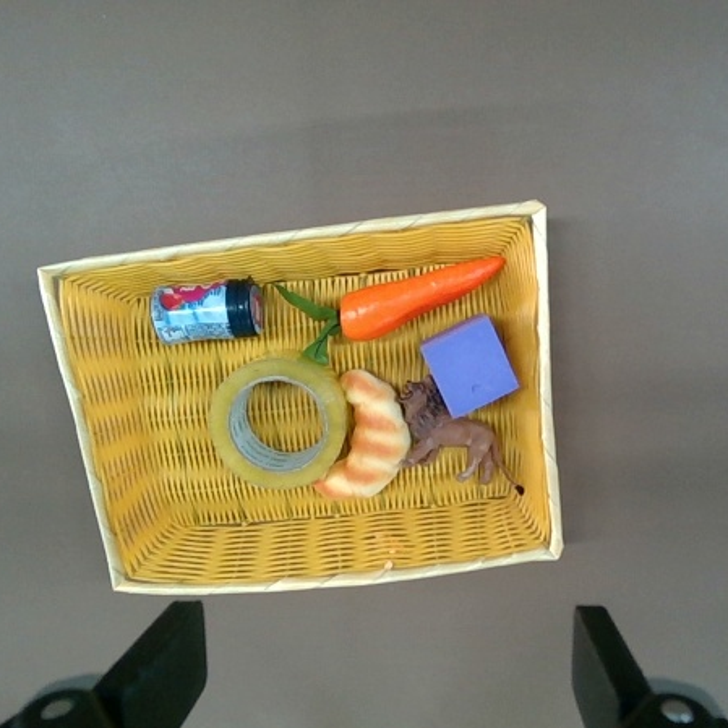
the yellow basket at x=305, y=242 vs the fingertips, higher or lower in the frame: higher
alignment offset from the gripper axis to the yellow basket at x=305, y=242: left by 0.09 m, up by 0.14 m
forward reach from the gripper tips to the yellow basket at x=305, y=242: 0.33 m
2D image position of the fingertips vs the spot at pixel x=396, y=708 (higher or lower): higher
